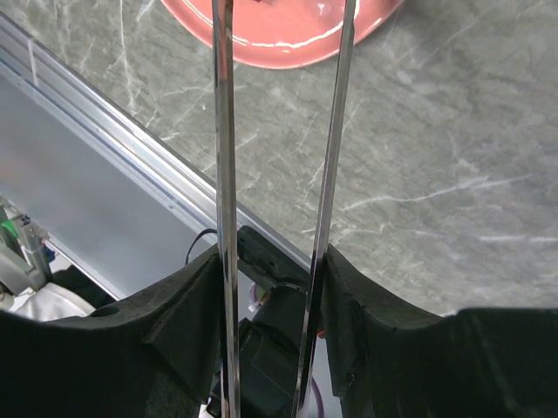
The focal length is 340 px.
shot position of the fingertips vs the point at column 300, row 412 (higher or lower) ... higher
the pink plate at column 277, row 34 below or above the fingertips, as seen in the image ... above
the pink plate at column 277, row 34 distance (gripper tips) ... 142mm
